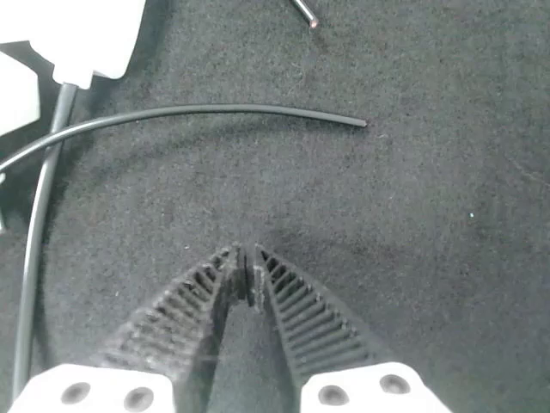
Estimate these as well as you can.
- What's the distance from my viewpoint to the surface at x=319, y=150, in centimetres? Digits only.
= 14.0
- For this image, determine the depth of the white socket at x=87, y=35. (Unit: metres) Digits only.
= 0.128
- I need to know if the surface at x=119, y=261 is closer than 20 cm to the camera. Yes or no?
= Yes
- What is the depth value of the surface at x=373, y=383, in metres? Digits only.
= 0.075
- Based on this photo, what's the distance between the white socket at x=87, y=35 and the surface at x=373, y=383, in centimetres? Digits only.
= 13.0
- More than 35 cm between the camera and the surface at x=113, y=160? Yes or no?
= No
